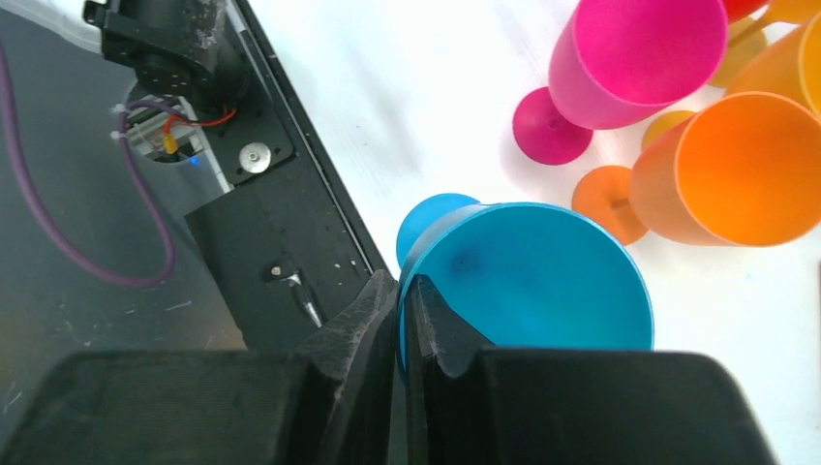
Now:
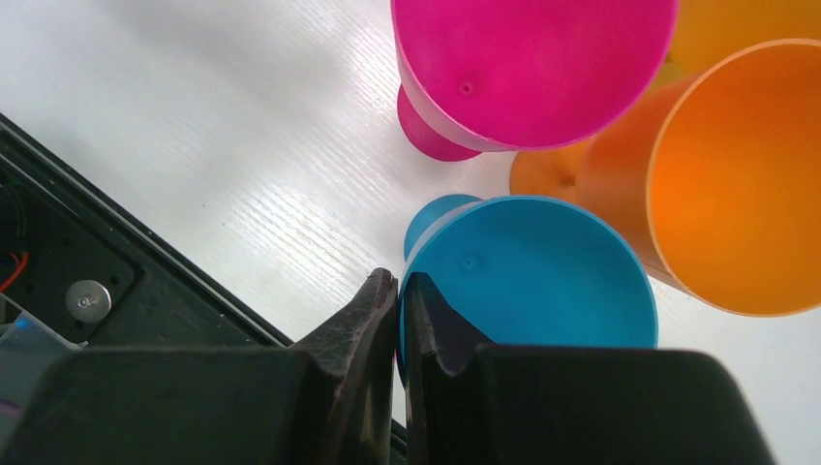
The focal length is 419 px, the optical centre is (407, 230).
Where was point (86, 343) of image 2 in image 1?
[236, 187]
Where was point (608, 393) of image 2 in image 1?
on the gripper
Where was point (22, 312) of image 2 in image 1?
[205, 151]
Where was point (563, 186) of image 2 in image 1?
[613, 207]
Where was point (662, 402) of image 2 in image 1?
on the gripper
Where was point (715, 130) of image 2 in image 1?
[732, 165]
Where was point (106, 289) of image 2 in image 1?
[270, 154]
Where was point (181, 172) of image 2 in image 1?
[352, 100]
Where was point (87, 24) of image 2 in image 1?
out of view
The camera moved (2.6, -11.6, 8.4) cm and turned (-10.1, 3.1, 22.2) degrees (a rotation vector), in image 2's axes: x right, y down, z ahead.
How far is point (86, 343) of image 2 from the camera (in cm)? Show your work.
Same point in image 1: (236, 187)
Lens distortion: small
Without the rotation = (236, 187) rotated by (10.1, -3.1, -22.2) degrees = (187, 187)
Disparity in y = 187 - 343 = -156 px
Pixels from centre = 187 - 230 = -43 px
Depth = (focal length * move down - pixels from centre * move ahead) / disparity = (419 * (-11.6) - (-43) * 8.4) / (-156) = (-4860.4 - (-361.2)) / (-156) = -4499.2 / (-156) = 28.8 cm
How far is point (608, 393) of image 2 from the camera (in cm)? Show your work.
Same point in image 1: it moves with the camera, so can't triangulate
Depth: about 3.2 cm
